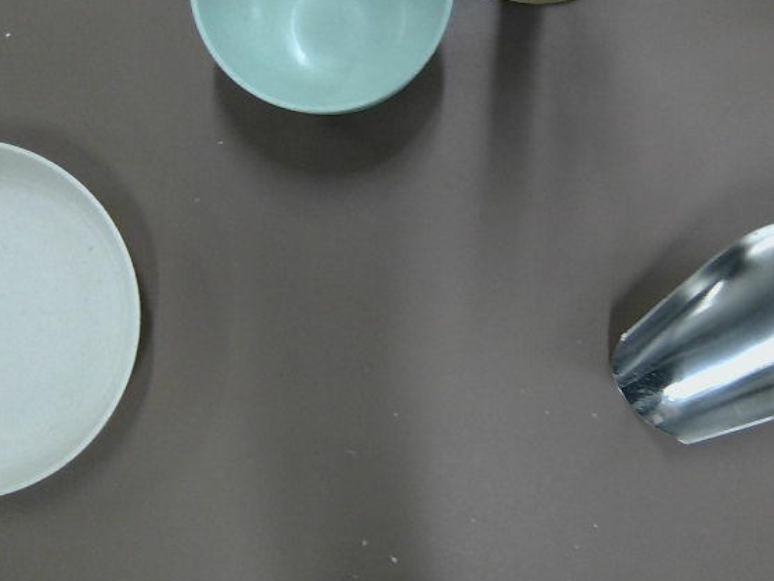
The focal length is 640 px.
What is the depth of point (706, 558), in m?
0.37
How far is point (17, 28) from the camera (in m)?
0.38
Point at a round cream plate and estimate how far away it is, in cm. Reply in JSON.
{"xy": [65, 306], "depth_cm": 37.6}
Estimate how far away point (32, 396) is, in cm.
37.4
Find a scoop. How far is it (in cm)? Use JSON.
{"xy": [762, 338], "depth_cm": 34.8}
